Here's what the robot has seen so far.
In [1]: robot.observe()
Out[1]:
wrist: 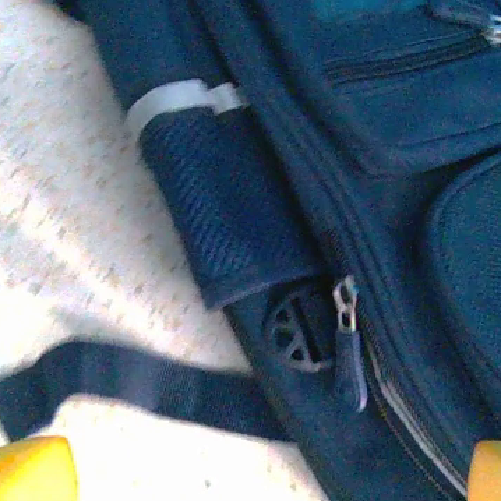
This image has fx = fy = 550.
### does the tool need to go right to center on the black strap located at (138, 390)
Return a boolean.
false

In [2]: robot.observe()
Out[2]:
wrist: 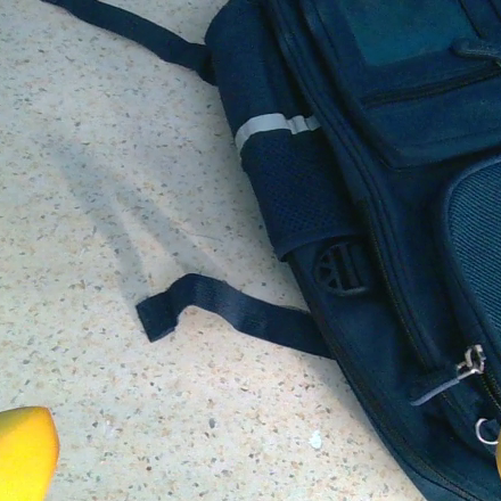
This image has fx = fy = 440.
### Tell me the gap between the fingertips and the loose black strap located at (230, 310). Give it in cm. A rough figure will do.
~18 cm

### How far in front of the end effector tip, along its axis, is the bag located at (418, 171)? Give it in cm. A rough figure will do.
~18 cm

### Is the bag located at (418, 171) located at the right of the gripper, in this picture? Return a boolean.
true

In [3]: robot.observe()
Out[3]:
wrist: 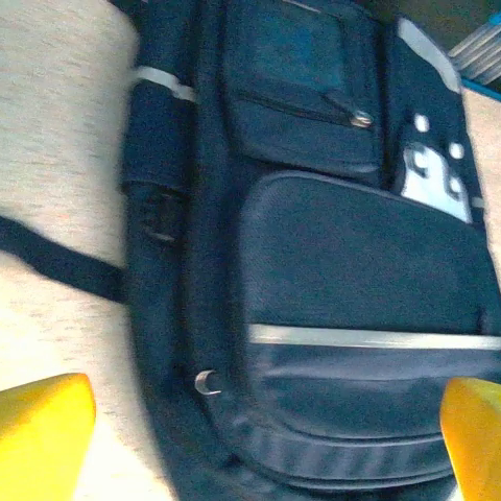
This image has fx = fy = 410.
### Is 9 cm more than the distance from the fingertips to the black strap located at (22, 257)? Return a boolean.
false

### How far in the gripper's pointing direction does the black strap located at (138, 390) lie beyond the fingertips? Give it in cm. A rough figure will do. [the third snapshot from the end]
~11 cm

